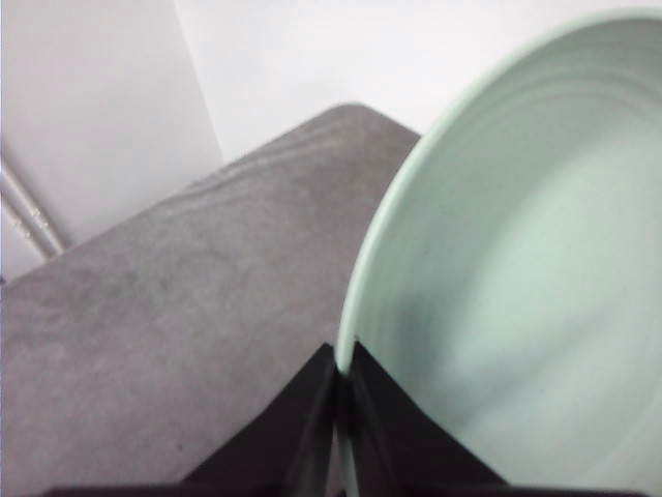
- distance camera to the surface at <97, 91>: 1.014m
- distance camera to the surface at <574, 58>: 0.132m
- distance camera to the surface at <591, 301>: 0.168m
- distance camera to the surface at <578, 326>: 0.168m
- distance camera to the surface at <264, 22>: 0.866m
